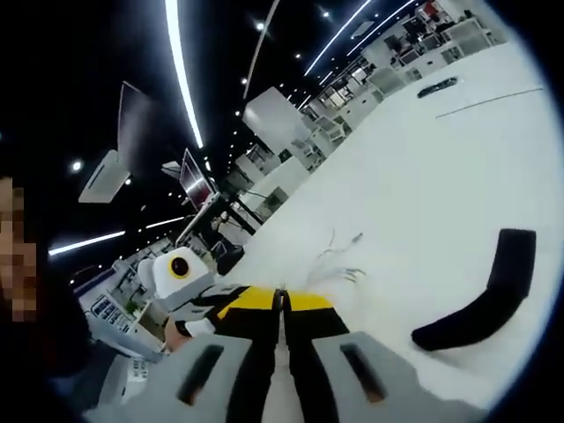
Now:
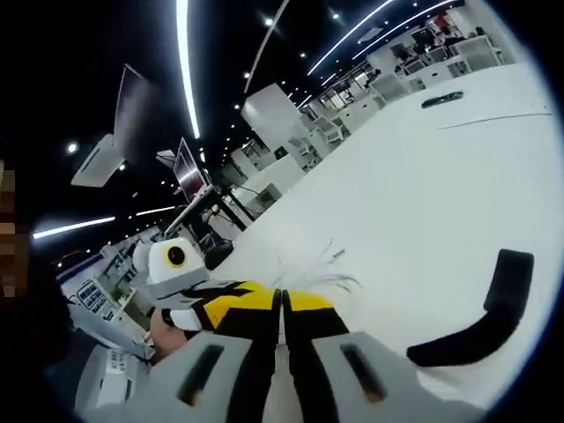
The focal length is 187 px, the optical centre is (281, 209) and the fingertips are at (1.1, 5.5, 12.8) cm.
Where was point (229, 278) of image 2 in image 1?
[234, 282]
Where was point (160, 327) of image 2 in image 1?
[174, 336]
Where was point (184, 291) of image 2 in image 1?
[193, 300]
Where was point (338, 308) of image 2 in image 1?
[339, 307]
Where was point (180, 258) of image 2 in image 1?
[183, 269]
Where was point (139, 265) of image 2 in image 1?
[144, 279]
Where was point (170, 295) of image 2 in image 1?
[181, 306]
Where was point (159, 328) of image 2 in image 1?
[172, 337]
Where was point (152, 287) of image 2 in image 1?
[161, 300]
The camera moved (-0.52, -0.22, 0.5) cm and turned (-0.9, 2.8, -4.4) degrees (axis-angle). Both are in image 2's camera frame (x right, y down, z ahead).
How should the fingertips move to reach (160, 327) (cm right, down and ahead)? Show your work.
In image 1: (174, 336)
Lens distortion: too large to triangulate
Depth by eye ~ 16.7 cm
Right of the camera ~ -15.6 cm
Down from the camera ~ 15.3 cm
From the fingertips = (right, down, depth) - fingertips = (-15.6, 15.3, 16.7) - (1.1, 5.5, 12.8) = (-16.7, 9.8, 3.9) cm
Between the fingers? no
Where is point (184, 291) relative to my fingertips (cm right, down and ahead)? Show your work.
In image 1: (193, 300)
Lens distortion: too large to triangulate
Depth by eye ~ 17.9 cm
Right of the camera ~ -11.1 cm
Down from the camera ~ 9.4 cm
From the fingertips = (right, down, depth) - fingertips = (-11.1, 9.4, 17.9) - (1.1, 5.5, 12.8) = (-12.2, 3.9, 5.1) cm
Between the fingers? no
